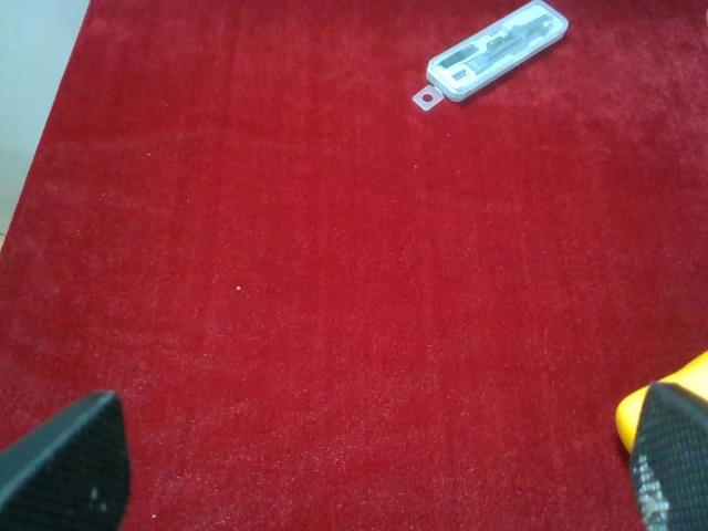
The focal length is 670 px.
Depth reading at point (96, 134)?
0.446 metres
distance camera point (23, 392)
0.347 metres
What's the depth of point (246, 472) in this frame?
0.339 metres
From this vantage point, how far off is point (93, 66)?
0.481 metres
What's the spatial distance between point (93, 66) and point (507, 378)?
0.355 metres
